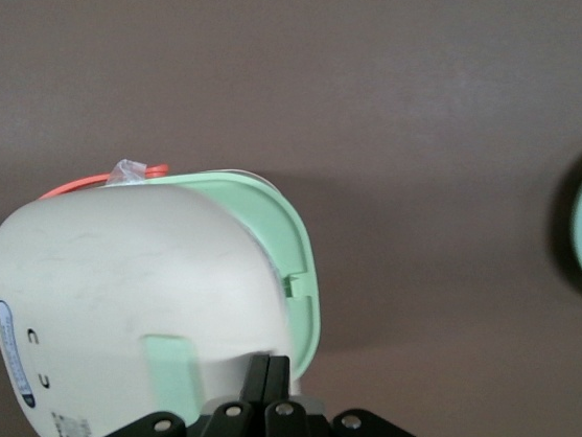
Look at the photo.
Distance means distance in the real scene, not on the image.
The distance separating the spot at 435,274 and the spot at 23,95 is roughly 445 mm.
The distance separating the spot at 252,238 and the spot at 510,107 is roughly 357 mm.
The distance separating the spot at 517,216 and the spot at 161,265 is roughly 398 mm.
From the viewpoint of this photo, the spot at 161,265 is 160 mm away.
